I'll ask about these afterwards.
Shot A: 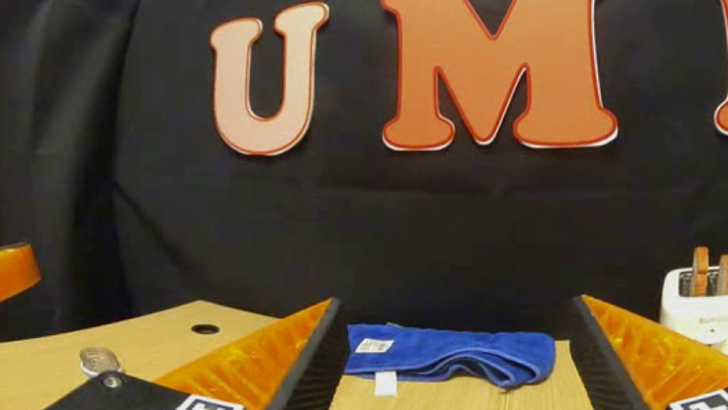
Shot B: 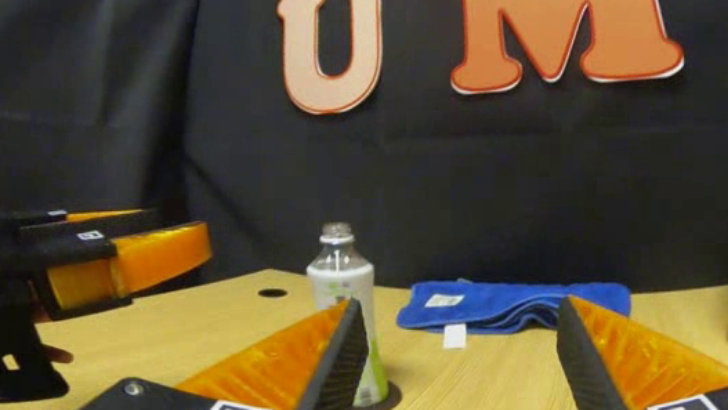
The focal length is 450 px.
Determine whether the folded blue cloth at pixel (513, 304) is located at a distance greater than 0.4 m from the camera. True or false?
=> True.
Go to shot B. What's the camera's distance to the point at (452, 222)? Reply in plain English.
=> Measured from the camera, the point at (452, 222) is 0.701 m away.
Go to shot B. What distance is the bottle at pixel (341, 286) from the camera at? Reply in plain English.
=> Relative to the camera, the bottle at pixel (341, 286) sits at a depth of 0.371 m.
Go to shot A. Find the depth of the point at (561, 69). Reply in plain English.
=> The camera sees the point at (561, 69) at a depth of 0.524 m.
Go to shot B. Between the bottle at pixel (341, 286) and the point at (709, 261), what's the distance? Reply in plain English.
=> The segment joining the bottle at pixel (341, 286) and the point at (709, 261) has a length of 0.512 m.
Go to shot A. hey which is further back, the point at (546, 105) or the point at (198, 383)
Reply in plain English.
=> Of the point at (546, 105) and the point at (198, 383), the one sitting further away is the point at (546, 105).
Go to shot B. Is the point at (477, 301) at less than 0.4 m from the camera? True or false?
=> False.
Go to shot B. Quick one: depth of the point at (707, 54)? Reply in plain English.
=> The distance between the lens and the point at (707, 54) is 0.405 m.
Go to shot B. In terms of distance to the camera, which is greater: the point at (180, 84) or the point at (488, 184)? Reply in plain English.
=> Of the point at (180, 84) and the point at (488, 184), the one sitting further away is the point at (180, 84).
